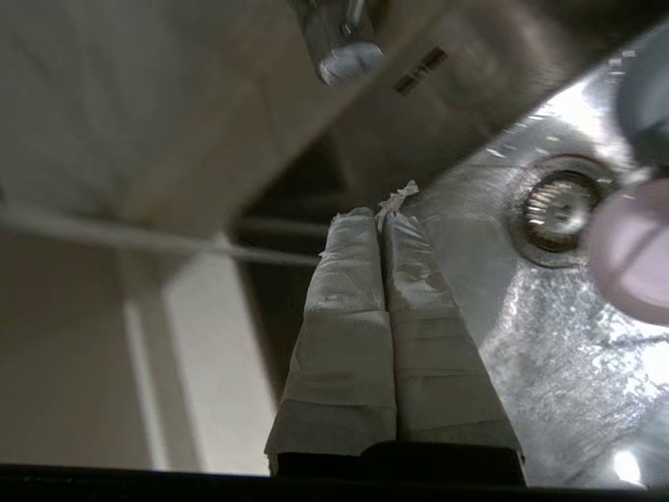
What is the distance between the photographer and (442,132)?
1.484 ft

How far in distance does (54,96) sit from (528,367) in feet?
1.73

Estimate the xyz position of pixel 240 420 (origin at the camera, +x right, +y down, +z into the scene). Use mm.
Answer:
(-90, 160, 423)

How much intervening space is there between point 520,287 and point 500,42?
0.25m

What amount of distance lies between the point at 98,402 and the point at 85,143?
276 millimetres

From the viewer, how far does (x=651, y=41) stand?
0.39 meters

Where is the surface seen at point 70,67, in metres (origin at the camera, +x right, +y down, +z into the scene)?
(-0.219, -0.152, 0.368)

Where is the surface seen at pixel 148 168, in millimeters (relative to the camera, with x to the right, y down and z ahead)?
(-210, -93, 505)

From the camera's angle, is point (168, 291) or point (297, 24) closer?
point (297, 24)

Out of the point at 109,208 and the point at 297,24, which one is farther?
the point at 109,208

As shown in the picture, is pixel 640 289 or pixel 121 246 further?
pixel 121 246

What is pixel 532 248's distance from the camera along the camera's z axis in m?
0.47

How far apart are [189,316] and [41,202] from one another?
0.754 ft

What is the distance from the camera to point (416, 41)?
33.3 centimetres

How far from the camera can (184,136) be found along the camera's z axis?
0.47m

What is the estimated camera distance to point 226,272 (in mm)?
455

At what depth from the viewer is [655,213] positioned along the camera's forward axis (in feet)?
1.28

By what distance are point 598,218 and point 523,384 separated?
190 mm

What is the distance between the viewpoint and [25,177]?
473 mm

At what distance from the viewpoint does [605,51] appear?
1.348 feet

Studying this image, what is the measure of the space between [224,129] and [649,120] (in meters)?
0.39
